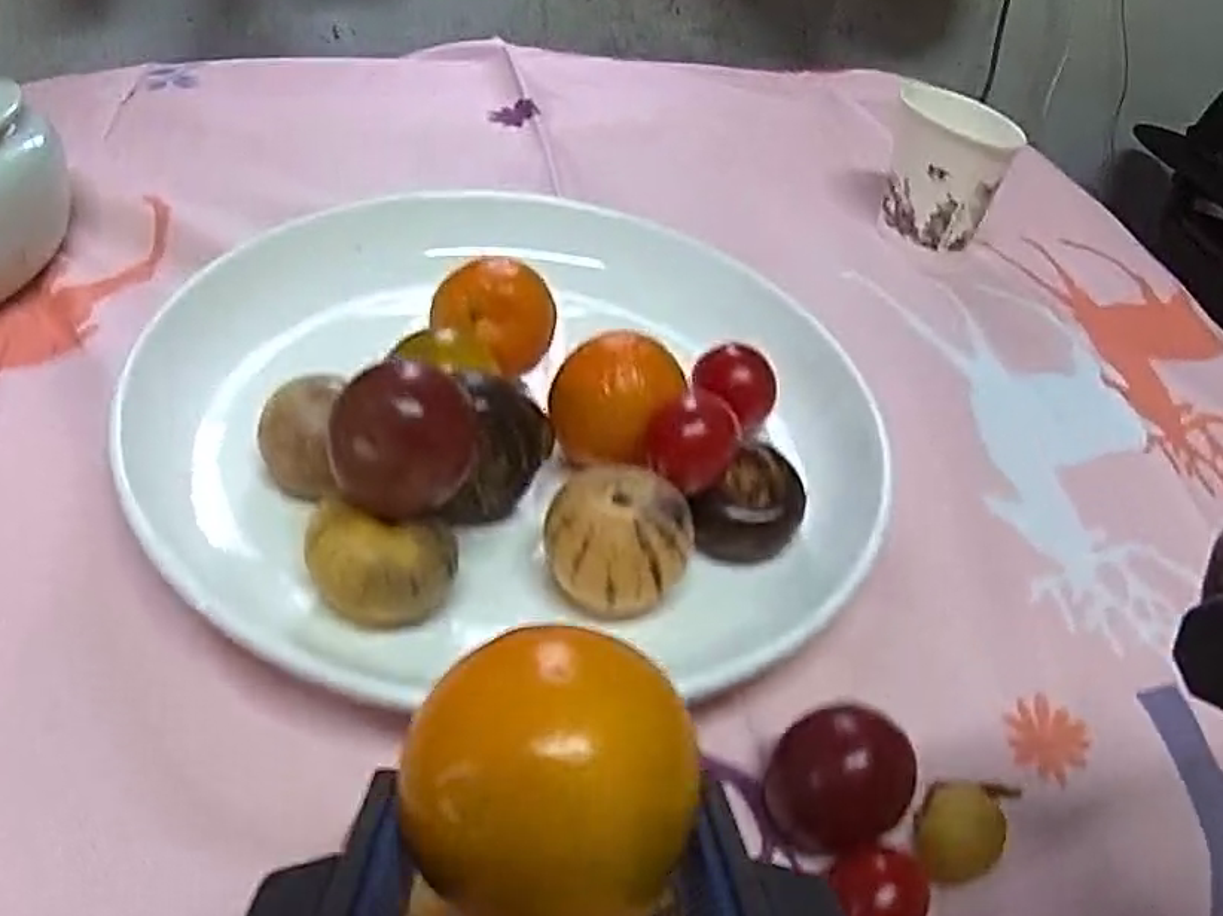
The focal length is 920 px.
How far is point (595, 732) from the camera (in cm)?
9.8
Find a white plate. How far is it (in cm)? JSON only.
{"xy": [198, 446], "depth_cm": 28.7}
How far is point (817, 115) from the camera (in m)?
0.551
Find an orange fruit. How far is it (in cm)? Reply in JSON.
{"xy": [549, 788], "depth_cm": 9.6}
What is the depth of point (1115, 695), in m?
0.276
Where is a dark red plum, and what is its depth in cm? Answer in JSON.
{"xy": [839, 776], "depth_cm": 21.2}
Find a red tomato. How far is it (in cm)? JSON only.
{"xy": [880, 892], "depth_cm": 19.9}
